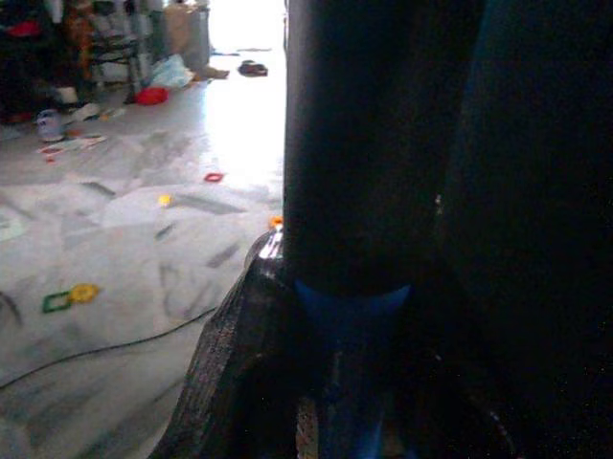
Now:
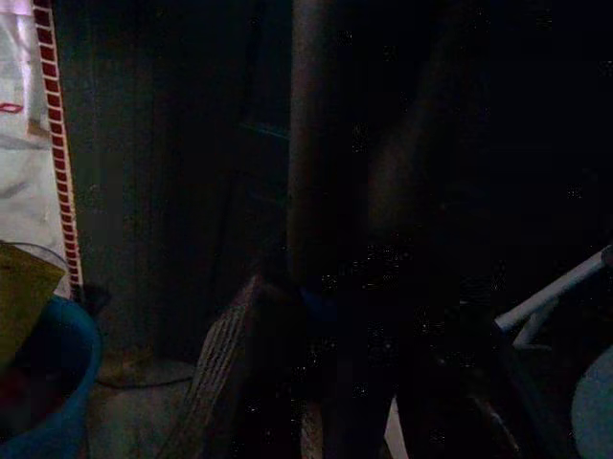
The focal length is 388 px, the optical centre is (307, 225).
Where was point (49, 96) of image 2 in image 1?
hidden
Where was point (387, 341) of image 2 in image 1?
on the gripper
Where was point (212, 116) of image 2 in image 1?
[522, 203]
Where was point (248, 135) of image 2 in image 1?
[559, 219]
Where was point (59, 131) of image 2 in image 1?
hidden
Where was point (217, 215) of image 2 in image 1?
[502, 296]
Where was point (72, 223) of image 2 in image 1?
hidden
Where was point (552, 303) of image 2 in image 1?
out of view
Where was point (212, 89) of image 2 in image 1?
[530, 178]
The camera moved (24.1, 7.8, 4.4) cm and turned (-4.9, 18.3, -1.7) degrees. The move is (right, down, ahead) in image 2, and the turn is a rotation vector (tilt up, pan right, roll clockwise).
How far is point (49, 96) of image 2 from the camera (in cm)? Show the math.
In image 1: hidden, so can't triangulate
Depth by eye ~ 49.6 cm
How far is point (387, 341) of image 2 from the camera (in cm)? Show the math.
In image 1: it moves with the camera, so can't triangulate
Depth by eye ~ 6.8 cm
